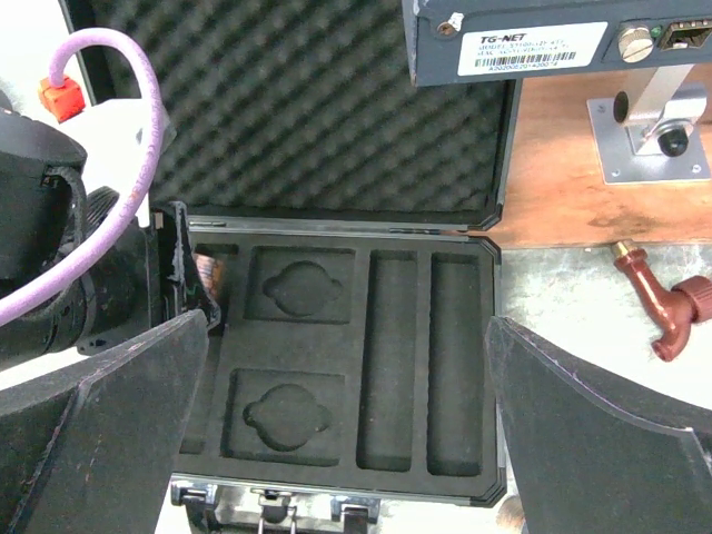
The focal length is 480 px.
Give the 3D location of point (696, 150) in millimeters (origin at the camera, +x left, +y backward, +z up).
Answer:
(-331, -460, 113)

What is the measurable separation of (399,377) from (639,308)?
0.746 feet

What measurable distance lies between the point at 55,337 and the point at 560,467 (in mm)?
232

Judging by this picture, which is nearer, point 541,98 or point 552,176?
point 552,176

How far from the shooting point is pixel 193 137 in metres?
0.41

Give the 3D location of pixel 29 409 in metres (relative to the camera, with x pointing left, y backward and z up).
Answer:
(0.051, -0.075, -0.022)

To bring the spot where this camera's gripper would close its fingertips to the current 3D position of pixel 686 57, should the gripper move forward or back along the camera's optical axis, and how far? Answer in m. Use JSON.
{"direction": "forward", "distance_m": 0.030}

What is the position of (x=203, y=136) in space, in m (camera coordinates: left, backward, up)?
(0.130, -0.411, 0.111)

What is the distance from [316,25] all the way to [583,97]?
302 mm

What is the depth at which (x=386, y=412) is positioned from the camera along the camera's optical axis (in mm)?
383

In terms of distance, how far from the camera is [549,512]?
0.10 meters

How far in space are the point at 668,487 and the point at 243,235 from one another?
39.7 centimetres

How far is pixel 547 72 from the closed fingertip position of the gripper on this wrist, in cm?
12.7

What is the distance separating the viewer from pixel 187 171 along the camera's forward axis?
1.410 feet

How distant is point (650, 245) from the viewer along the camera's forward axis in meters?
0.44

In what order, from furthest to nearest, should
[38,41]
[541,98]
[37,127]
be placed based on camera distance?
[38,41]
[541,98]
[37,127]

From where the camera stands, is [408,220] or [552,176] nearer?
[408,220]

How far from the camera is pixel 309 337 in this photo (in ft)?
1.27

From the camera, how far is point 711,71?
49.5cm

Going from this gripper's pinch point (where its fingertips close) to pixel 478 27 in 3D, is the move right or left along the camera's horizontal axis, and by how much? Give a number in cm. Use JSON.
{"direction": "right", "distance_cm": 4.6}

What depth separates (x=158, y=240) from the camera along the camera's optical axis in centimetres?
30.0

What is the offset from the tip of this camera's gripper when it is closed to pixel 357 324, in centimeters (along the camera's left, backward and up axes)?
(-0.5, -24.0, -2.8)

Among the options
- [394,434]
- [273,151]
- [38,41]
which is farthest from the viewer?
[38,41]

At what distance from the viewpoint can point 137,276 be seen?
28.1 cm

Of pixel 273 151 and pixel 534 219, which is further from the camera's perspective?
pixel 534 219

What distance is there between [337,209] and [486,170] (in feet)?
0.43

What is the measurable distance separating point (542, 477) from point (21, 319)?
0.711 feet
